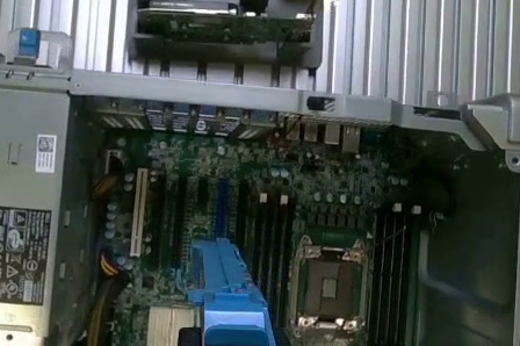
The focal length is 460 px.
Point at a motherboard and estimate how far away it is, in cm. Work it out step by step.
Position in the image: (322, 213)
Edge pixels: (101, 254), (414, 253)
Span in the image = √((414 − 101)² + (254 − 253)²) = 313 px
Physical span ≈ 31.6 cm
Depth = focal length × physical span / span in the image = 460 × 31.6 / 313 = 46.4 cm
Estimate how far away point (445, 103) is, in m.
0.494
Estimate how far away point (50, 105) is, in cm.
31.1
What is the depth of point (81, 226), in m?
0.376
